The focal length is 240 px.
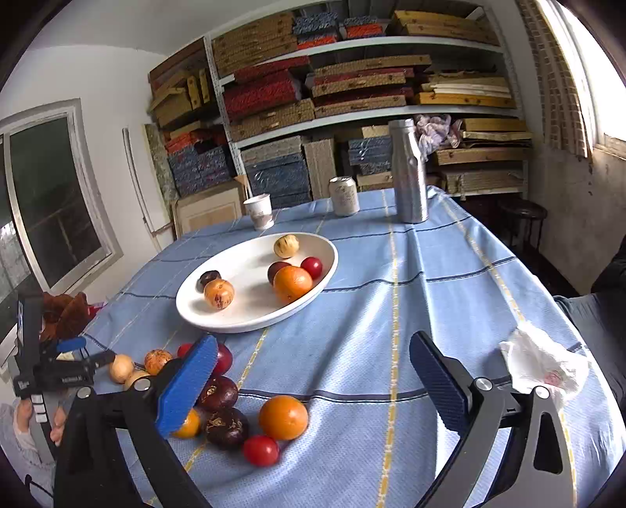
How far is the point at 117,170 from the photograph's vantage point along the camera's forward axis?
3.562ft

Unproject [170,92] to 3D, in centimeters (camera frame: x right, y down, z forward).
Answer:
(-101.2, -122.2, 113.0)

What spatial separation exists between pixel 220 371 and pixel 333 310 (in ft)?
0.490

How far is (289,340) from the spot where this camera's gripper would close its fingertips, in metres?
0.143

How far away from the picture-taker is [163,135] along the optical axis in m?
1.411

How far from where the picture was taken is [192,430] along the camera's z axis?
0.500 feet

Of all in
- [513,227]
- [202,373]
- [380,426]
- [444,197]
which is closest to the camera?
[202,373]

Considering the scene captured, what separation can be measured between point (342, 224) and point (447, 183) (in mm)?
1014

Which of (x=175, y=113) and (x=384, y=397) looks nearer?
(x=384, y=397)

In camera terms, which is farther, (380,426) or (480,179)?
(480,179)

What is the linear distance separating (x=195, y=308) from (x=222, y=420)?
0.680 ft

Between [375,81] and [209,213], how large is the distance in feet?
4.318

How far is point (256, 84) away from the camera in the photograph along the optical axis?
1039 millimetres

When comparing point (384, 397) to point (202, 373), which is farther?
point (384, 397)

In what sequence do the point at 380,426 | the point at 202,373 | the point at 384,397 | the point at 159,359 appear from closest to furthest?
1. the point at 202,373
2. the point at 380,426
3. the point at 384,397
4. the point at 159,359

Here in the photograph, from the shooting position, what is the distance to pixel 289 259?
41.4cm

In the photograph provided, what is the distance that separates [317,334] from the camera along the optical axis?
0.259 meters

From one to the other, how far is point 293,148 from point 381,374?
4.638ft

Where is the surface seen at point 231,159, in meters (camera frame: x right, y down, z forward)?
(-0.560, -0.728, 1.453)

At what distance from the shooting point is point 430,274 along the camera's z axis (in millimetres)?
301

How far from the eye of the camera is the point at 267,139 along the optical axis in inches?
52.84

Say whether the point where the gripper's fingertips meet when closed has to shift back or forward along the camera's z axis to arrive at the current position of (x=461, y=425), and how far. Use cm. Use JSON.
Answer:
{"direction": "back", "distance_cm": 7.5}

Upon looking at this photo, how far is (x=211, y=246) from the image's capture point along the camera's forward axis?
613mm

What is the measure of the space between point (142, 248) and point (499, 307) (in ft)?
5.838

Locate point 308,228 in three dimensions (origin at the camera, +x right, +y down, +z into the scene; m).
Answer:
(-0.015, -0.089, 0.556)

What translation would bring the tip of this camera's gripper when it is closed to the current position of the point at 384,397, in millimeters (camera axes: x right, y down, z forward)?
(56, 71, 43)

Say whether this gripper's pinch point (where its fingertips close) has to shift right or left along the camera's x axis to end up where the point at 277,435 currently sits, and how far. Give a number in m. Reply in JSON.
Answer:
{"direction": "left", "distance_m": 0.028}
